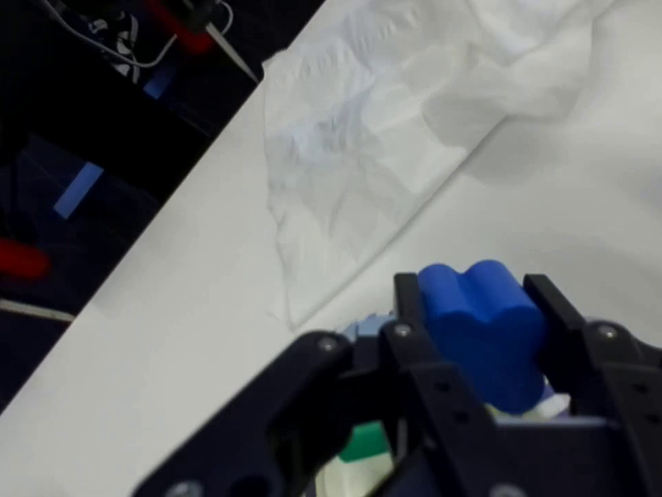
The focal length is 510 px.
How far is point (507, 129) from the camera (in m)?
0.284
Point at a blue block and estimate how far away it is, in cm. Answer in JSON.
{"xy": [485, 338], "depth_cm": 14.7}
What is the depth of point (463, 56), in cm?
26.8
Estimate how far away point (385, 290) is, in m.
0.277
